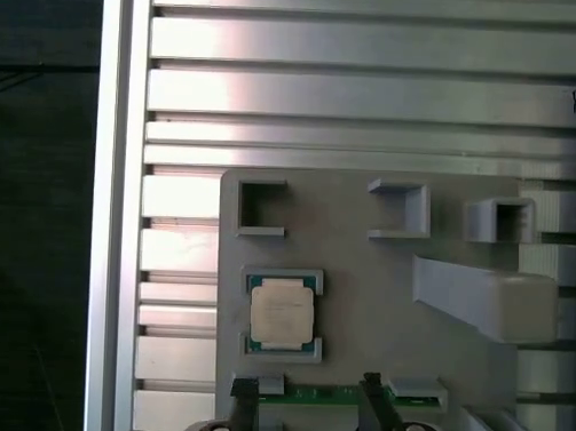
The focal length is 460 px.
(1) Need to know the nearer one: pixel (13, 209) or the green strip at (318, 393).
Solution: the green strip at (318, 393)
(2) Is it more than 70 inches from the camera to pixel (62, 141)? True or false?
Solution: false
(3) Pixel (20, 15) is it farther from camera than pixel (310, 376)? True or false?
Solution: true
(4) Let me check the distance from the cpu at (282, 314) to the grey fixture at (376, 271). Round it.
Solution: about 3 inches
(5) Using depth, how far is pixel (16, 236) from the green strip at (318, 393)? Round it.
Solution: about 45 inches
